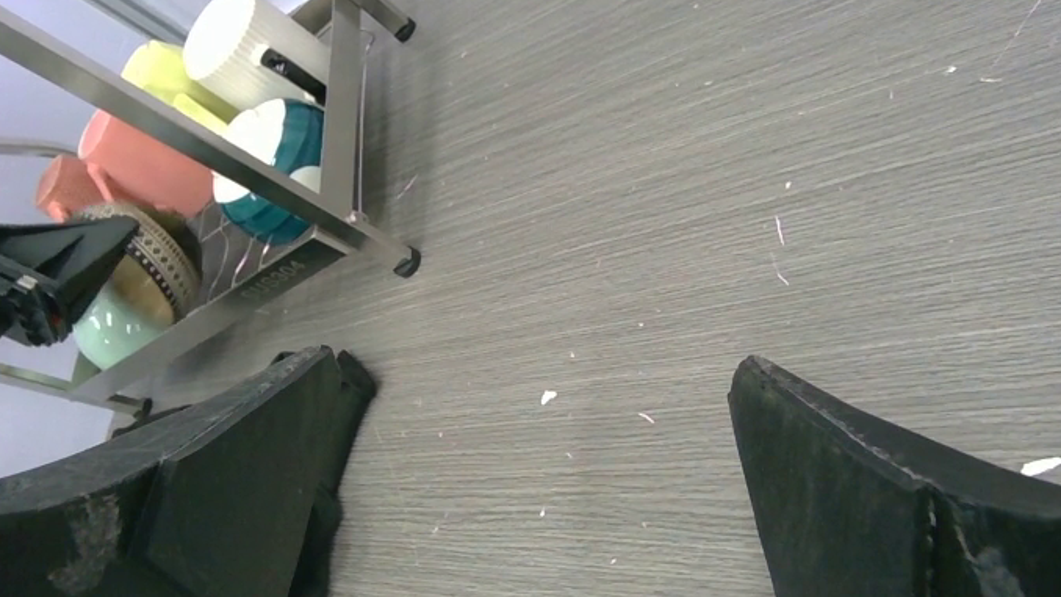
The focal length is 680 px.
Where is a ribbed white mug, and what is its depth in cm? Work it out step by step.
Location: (246, 28)
Edge pixels: (229, 101), (285, 14)
Size in the image = sqrt((285 - 229)^2 + (101 - 14)^2) = 103 px
Actual size: about 8.1 cm
Distance = focal length * actual size / size in the image = 680 * 8.1 / 103 = 53.5 cm
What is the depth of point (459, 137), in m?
0.525
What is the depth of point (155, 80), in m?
0.551
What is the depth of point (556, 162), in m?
0.449
